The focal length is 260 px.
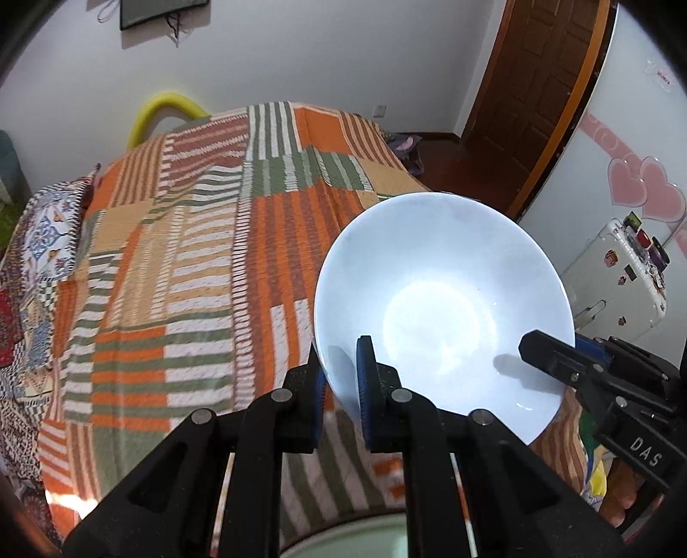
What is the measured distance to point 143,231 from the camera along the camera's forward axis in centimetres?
31.2

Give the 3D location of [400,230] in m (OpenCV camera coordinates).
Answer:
(0.031, -0.027, 0.145)

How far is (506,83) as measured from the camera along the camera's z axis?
123.3cm

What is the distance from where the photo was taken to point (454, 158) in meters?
1.790

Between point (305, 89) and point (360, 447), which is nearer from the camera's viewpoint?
point (360, 447)

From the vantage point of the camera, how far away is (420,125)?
1.725 m

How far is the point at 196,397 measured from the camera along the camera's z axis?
0.192m

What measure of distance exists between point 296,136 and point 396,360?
0.469 meters

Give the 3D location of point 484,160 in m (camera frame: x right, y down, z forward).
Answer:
(1.112, -0.931, 1.742)

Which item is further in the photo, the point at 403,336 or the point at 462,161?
the point at 462,161

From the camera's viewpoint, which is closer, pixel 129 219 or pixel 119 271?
pixel 119 271

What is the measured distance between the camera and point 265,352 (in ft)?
0.719

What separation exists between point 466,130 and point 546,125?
2.451 feet

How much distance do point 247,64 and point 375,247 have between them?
1.313 meters

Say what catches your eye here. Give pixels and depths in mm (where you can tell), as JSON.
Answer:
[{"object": "yellow tube", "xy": [167, 100], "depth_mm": 785}, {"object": "white bowl", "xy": [442, 300], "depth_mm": 157}, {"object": "striped blanket", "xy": [180, 274], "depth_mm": 263}, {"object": "white fridge", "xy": [618, 274]}]

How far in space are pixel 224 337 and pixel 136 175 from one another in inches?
18.05

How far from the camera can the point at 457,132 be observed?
1.883m

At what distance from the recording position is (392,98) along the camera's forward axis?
1.413m
